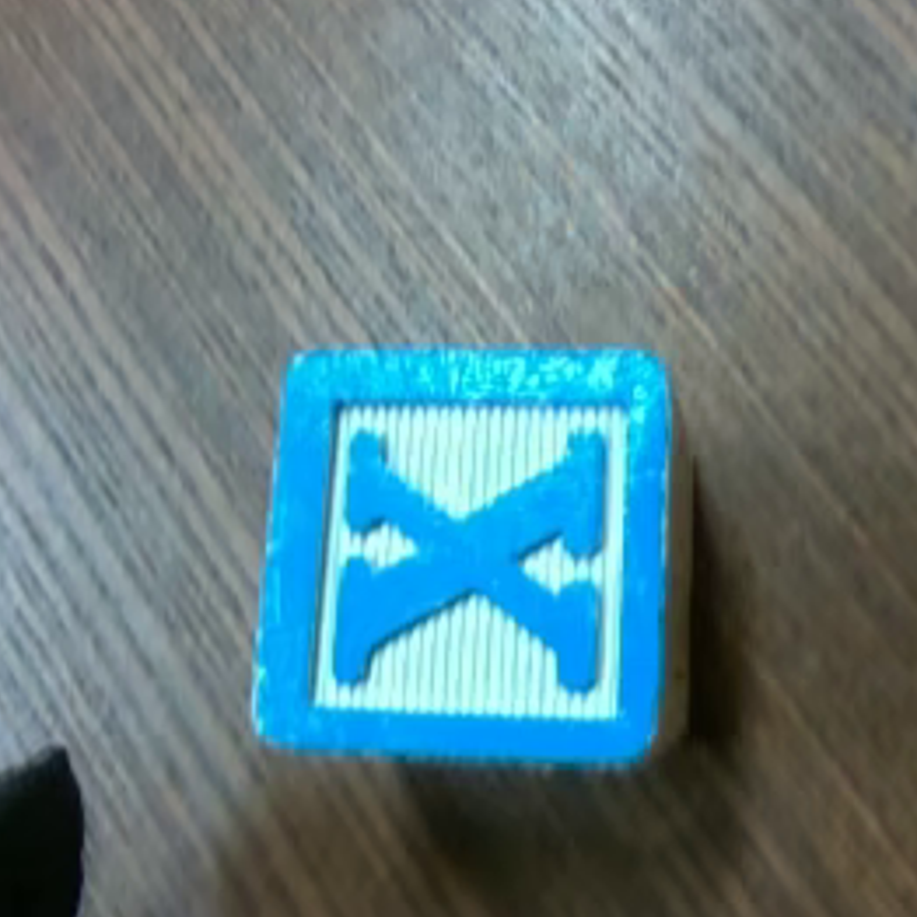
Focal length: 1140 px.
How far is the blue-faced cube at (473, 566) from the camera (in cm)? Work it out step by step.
Real span ≈ 2.9 cm
Opposite edges: (466, 756), (483, 351)
Apparent span = √((483 − 466)² + (756 − 351)²) = 405 px
Depth = focal length × real span ÷ apparent span = 1140 × 2.9 ÷ 405 = 8.2 cm
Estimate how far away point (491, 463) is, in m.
0.08
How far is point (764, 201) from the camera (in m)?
0.12
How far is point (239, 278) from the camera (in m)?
0.12
